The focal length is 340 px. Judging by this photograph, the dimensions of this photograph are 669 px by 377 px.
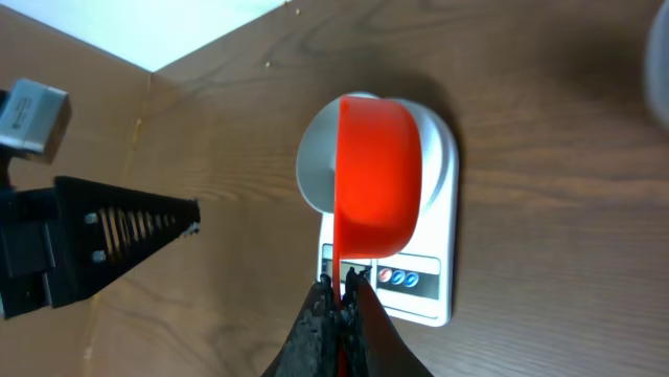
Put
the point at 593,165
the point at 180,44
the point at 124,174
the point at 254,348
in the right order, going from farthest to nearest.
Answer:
the point at 124,174 → the point at 180,44 → the point at 254,348 → the point at 593,165

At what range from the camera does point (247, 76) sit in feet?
2.020

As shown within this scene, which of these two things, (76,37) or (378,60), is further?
(76,37)

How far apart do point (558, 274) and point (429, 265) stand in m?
0.101

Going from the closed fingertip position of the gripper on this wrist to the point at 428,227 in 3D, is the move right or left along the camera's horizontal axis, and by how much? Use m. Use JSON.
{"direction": "right", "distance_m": 0.091}

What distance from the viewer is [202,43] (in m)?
0.751

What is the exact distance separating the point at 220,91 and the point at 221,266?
1.116 feet

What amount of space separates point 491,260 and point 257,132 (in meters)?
0.400

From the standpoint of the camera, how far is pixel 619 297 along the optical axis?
242mm

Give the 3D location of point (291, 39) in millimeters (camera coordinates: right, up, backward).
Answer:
(-66, 242, -556)

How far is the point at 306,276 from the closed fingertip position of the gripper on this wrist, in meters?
0.344

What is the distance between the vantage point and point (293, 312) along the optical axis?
429 mm

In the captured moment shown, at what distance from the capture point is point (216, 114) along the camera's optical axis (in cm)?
65.5

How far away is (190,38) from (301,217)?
53.1cm

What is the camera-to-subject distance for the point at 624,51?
27.1 cm

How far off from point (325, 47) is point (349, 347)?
0.493 m

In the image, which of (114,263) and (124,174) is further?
(124,174)

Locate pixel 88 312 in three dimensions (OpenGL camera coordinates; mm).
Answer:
(-597, -308, -825)

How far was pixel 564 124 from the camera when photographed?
0.286 m

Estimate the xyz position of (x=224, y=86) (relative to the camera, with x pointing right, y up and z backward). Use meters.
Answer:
(-0.209, 0.196, -0.661)

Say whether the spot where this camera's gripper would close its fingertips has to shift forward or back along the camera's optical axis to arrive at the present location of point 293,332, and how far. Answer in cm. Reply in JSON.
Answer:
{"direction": "back", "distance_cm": 2.4}

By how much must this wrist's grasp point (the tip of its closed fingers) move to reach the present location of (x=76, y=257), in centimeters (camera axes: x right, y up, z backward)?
(-13.2, -0.2, -8.0)

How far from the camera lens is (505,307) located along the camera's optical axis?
0.285 m

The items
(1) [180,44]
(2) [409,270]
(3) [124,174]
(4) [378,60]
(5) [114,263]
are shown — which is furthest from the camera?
(3) [124,174]

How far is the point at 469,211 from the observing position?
12.59 inches

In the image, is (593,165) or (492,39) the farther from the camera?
(492,39)

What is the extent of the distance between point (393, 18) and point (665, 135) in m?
0.303
